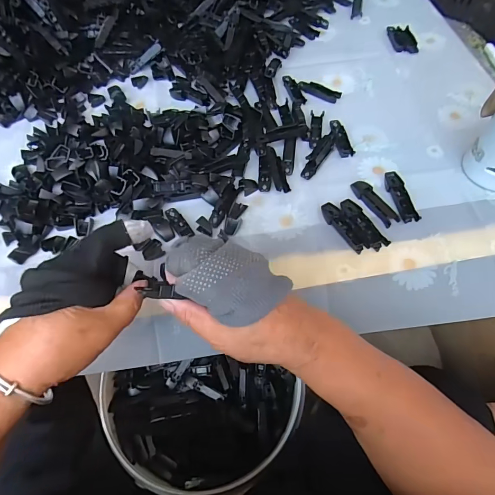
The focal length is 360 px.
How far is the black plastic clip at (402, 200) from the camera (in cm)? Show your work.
Edge pixels: (387, 172), (411, 222)
True size ≈ 6.4 cm
Size in the image = √((411 - 387)² + (222 - 172)²) = 55 px
Depth = focal length · true size / size in the image = 360 · 6.4 / 55 = 41.9 cm
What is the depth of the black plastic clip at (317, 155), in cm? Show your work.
Edge pixels: (333, 135), (301, 177)
True size ≈ 6.5 cm
Size in the image = √((333 - 301)² + (177 - 135)²) = 53 px
Depth = focal length · true size / size in the image = 360 · 6.5 / 53 = 44.2 cm
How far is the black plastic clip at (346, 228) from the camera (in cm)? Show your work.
Edge pixels: (324, 204), (360, 253)
True size ≈ 6.8 cm
Size in the image = √((360 - 324)² + (253 - 204)²) = 61 px
Depth = focal length · true size / size in the image = 360 · 6.8 / 61 = 40.1 cm
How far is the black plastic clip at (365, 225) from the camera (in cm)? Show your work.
Edge pixels: (341, 201), (381, 247)
True size ≈ 6.7 cm
Size in the image = √((381 - 341)² + (247 - 201)²) = 61 px
Depth = focal length · true size / size in the image = 360 · 6.7 / 61 = 39.5 cm
